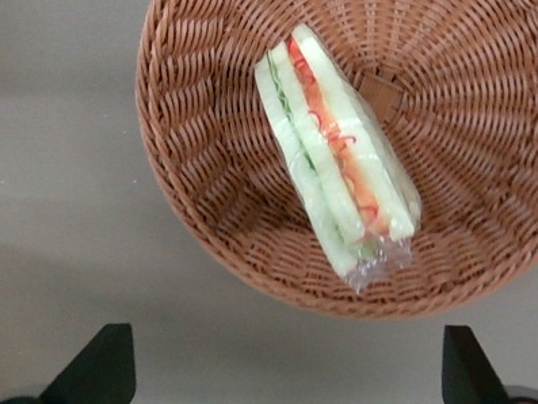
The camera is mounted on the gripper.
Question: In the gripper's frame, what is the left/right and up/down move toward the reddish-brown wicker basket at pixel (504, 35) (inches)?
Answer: 4.9 in right, 4.1 in up.

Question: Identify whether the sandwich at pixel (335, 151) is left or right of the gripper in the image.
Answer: Right.

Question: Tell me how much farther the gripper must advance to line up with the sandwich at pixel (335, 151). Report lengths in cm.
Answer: About 12.8 cm.

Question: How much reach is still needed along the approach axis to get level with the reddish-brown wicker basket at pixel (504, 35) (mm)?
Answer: About 191 mm.

